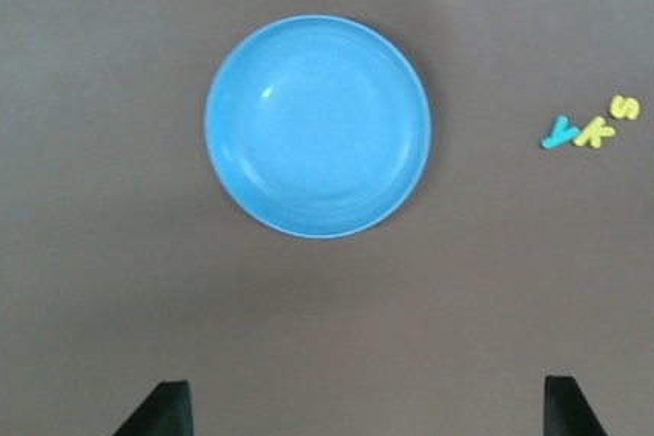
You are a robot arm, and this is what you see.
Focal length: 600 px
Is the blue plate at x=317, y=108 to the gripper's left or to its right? left
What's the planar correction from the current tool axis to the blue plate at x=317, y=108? 73mm left; 80mm up
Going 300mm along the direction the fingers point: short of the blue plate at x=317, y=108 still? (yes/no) yes
